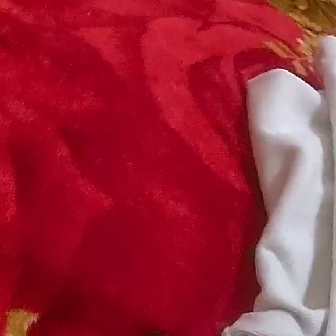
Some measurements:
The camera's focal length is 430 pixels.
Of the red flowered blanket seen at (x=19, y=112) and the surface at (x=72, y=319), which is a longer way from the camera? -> That would be the red flowered blanket seen at (x=19, y=112).
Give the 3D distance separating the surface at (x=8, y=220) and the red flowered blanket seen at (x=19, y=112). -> Close to 50 mm.
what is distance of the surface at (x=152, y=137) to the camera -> Somewhere near 199 mm.
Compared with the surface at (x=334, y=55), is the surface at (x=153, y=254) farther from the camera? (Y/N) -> N
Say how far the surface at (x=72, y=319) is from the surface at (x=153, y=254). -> Around 41 mm.
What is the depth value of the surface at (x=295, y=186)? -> Roughly 184 mm.
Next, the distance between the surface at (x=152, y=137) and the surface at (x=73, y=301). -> 84 mm or so.
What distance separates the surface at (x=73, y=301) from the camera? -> 145 mm, roughly.
